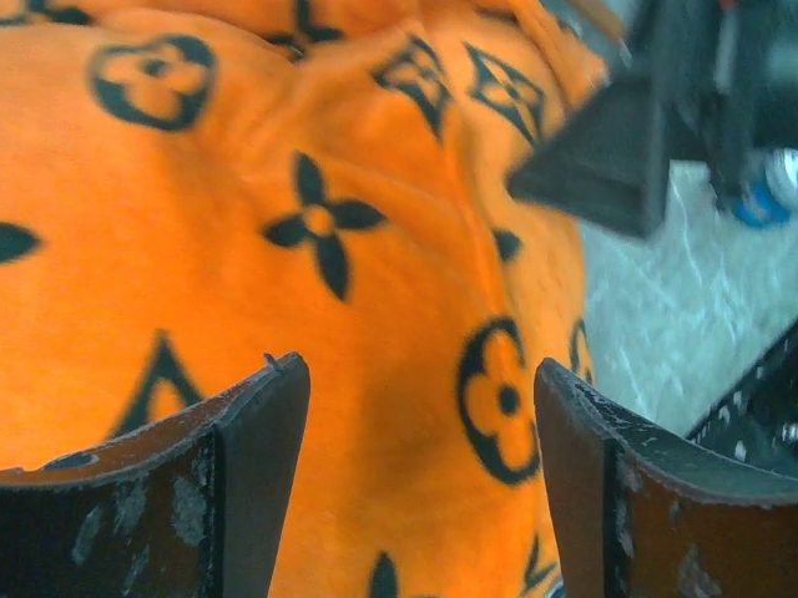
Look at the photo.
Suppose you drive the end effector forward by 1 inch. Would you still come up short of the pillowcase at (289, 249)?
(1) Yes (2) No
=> 1
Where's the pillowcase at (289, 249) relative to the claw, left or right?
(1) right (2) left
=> 2
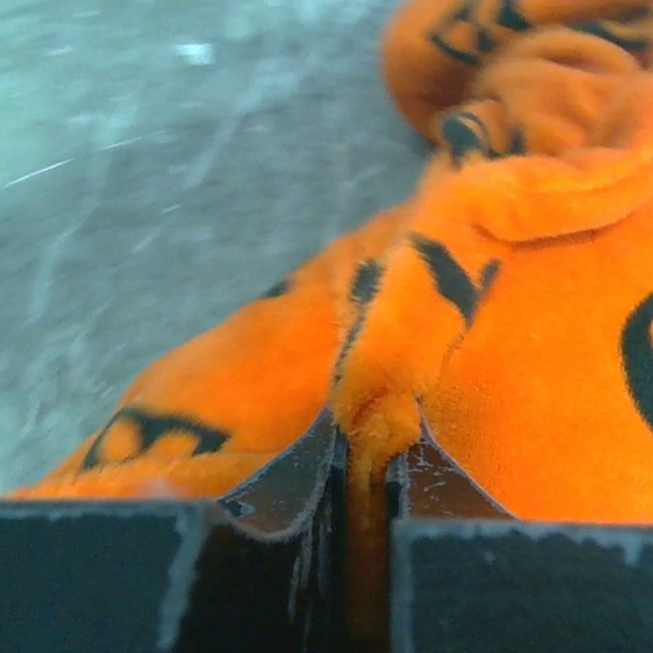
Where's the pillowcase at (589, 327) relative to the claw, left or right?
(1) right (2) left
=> 1
